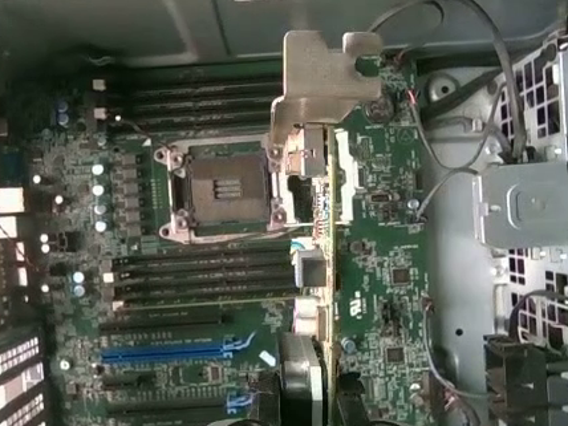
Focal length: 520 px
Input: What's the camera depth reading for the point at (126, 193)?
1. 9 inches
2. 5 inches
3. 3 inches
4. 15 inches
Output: 4. 15 inches
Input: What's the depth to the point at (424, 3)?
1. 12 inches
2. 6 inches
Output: 1. 12 inches
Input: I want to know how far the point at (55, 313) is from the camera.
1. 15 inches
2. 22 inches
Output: 1. 15 inches
